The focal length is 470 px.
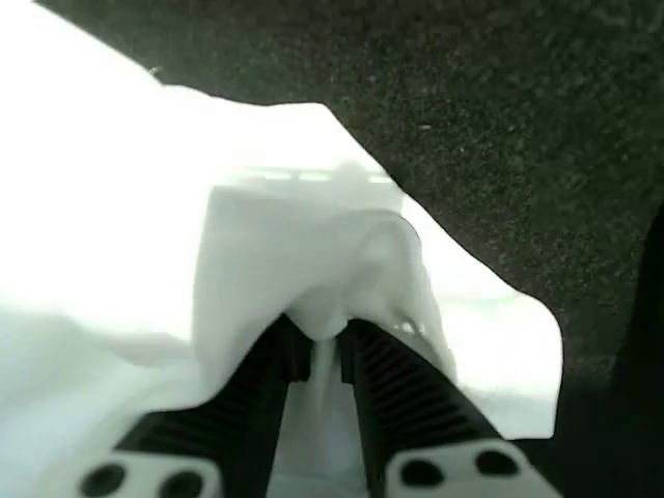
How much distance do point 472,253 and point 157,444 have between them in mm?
85

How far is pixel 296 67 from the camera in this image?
106 millimetres

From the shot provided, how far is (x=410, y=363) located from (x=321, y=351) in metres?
0.03

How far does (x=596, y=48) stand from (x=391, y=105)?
1.79 inches

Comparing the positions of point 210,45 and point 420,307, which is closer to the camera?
point 210,45

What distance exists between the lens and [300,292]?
137mm

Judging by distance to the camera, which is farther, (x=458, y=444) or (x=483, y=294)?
(x=483, y=294)

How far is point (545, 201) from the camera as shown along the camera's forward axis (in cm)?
11.6

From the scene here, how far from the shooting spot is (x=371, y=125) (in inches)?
4.33

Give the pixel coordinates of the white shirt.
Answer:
[157, 260]

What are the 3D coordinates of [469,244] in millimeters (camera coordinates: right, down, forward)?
(36, 0, 121)

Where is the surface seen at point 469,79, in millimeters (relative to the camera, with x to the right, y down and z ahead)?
(32, -36, 106)

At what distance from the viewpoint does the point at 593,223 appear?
4.65 inches

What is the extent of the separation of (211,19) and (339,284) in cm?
7.6

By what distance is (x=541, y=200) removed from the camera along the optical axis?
116 mm

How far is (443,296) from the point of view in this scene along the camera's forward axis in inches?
5.36

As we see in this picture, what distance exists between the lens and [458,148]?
0.366 feet
